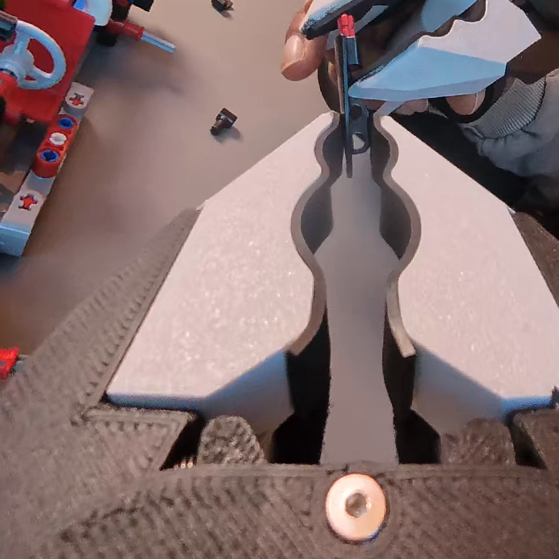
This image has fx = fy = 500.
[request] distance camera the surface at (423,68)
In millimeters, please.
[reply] 135 mm
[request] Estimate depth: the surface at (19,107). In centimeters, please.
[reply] 16.4 cm
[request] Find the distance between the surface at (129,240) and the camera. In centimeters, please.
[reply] 19.4 cm
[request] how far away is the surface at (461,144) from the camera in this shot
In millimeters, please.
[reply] 322 mm
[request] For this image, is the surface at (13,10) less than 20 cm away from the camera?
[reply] Yes
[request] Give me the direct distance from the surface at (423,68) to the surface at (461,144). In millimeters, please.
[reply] 207 mm
